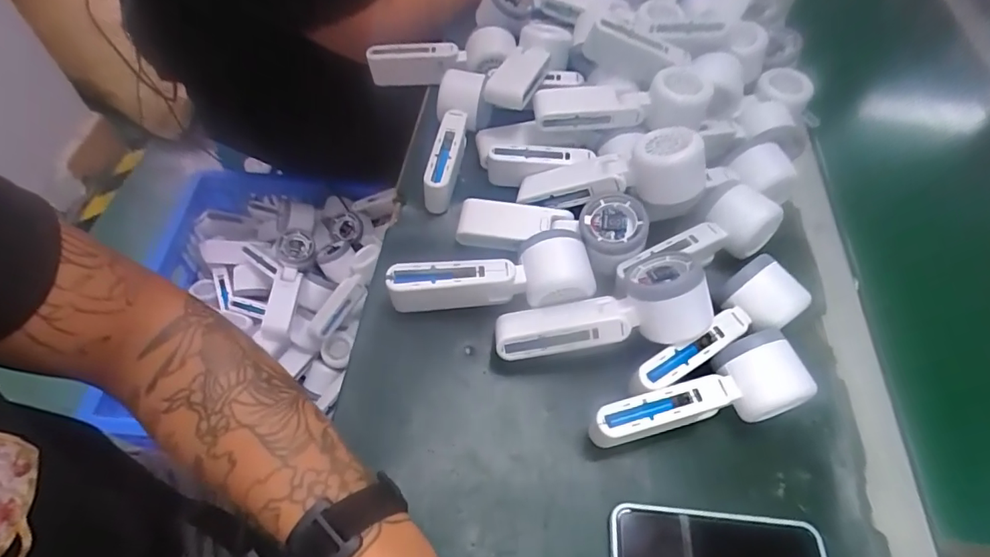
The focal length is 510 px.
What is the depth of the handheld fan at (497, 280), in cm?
42.6
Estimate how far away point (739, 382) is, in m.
0.355
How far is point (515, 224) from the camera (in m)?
0.433
